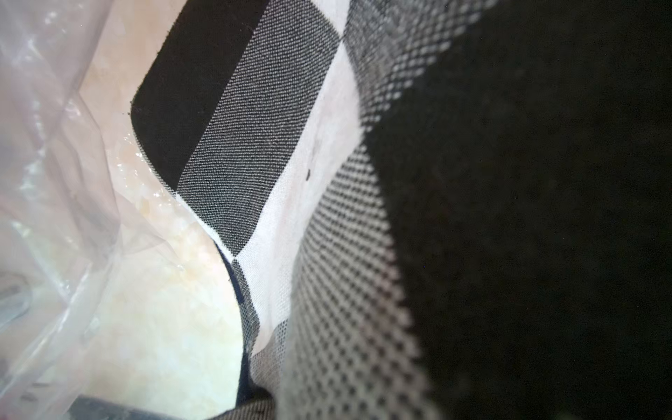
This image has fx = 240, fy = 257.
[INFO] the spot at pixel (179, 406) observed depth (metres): 0.31
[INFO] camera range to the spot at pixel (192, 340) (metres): 0.28
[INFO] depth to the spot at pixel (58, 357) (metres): 0.36
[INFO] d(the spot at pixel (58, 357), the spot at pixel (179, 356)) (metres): 0.24
